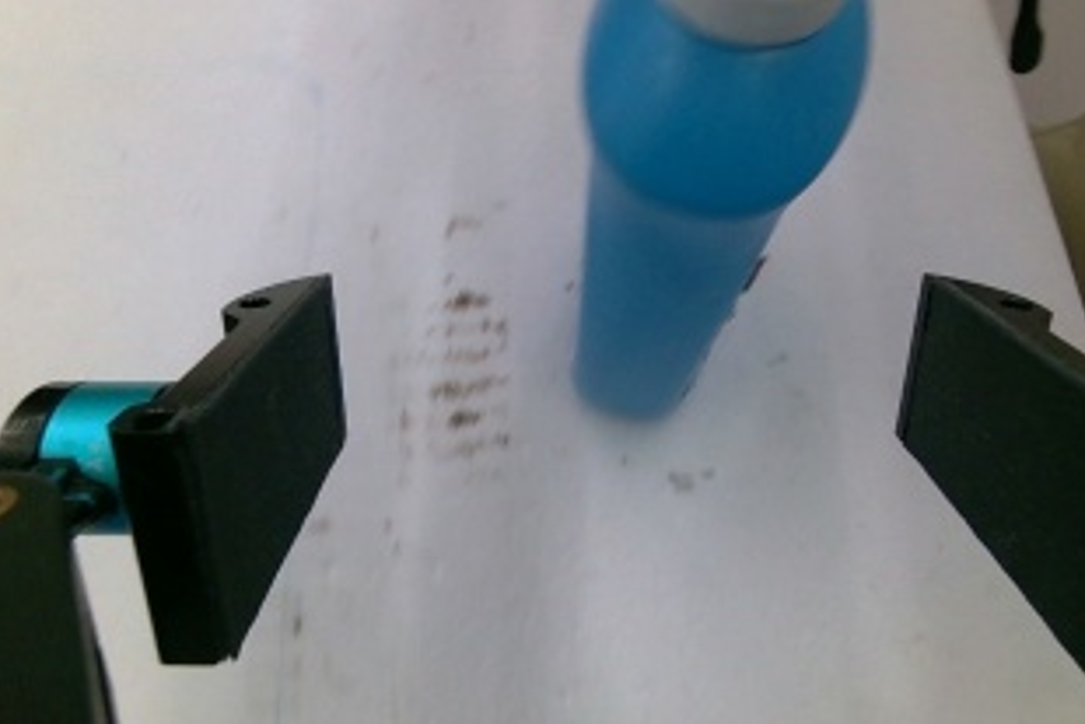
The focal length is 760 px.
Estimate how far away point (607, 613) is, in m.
0.250
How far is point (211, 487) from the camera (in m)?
0.071
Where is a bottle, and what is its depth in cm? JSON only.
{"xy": [729, 33], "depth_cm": 12.3}
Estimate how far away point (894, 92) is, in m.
0.329
